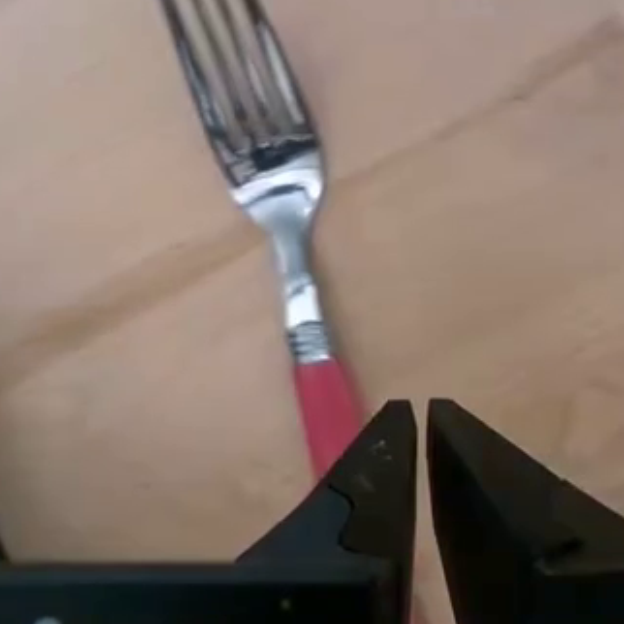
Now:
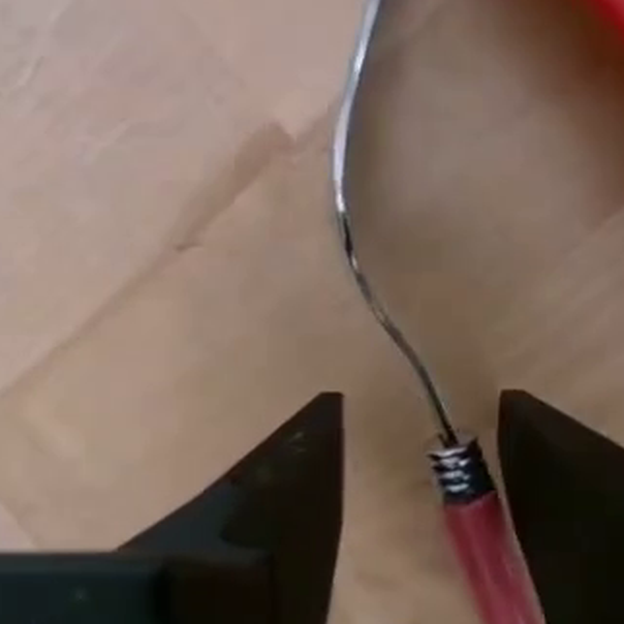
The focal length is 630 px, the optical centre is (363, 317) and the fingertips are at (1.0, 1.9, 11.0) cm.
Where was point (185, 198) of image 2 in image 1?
[529, 61]
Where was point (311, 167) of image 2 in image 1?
out of view
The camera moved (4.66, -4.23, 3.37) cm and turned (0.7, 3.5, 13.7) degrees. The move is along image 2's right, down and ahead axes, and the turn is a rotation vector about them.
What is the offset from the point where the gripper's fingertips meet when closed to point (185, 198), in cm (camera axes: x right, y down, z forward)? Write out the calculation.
Same point in image 1: (529, 61)
Lens distortion: small
Without the rotation = (529, 61) rotated by (-0.7, -3.5, -13.7) degrees = (425, 46)
Shift in x = 425 - 185 = 240 px
Pixels from centre = 425 - 363 = 62 px
Depth = (focal length × move right - pixels from centre × move ahead) / shift = (630 × 4.66 - 62 × 3.37) / 240 = (2935.8 - 208.94) / 240 = 2726.86 / 240 = 11.4 cm
Right of the camera = (x - centre x) × depth / focal length = (185 - 363) × 11.4 / 630 = -3.2 cm
Down from the camera = (y - centre y) × depth / focal length = (198 - 317) × 11.4 / 630 = -2.2 cm
From the fingertips = (right, down, depth) - fingertips = (-3.2, -2.2, 11.4) - (1.0, 1.9, 11.0) = (-4.2, -4.1, 0.4) cm
Between the fingers? no
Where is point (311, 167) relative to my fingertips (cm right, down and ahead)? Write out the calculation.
Same point in image 1: out of view, so can't triangulate
Estimated depth ≈ 10.9 cm
Right of the camera = (x - centre x) × depth / focal length = (311 - 363) × 10.9 / 630 = -0.9 cm
Down from the camera = (y - centre y) × depth / focal length = (167 - 317) × 10.9 / 630 = -2.6 cm
From the fingertips = (right, down, depth) - fingertips = (-0.9, -2.6, 10.9) - (1.0, 1.9, 11.0) = (-1.9, -4.5, -0.1) cm
Between the fingers? no
